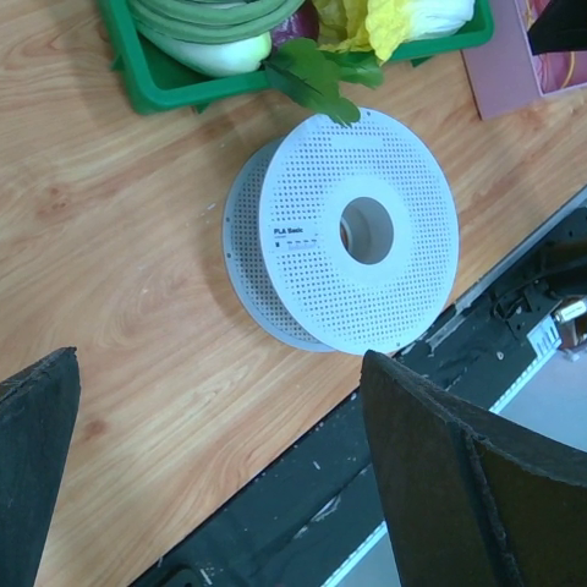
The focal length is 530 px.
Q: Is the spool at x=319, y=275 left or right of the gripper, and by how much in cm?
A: right 7.4
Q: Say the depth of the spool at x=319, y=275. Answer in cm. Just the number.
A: 40.3
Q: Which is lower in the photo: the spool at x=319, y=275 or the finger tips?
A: the finger tips
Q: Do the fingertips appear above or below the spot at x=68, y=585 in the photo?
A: above
